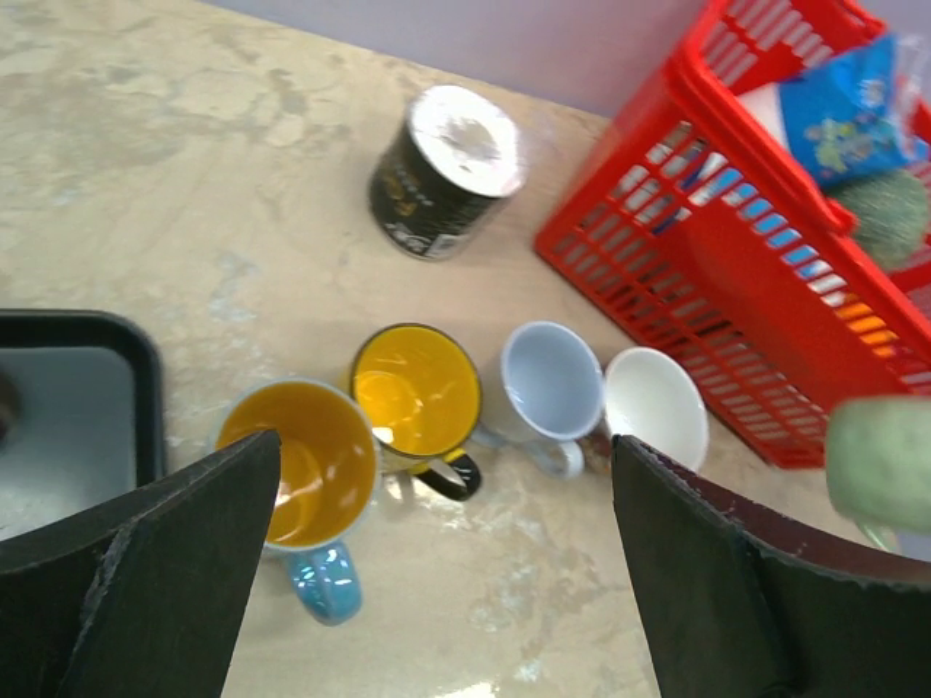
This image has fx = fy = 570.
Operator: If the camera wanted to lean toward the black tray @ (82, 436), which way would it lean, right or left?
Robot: Left.
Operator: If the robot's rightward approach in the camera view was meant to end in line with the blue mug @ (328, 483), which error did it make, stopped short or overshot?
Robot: Overshot.
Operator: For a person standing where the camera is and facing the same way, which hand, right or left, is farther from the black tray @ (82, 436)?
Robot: Right.
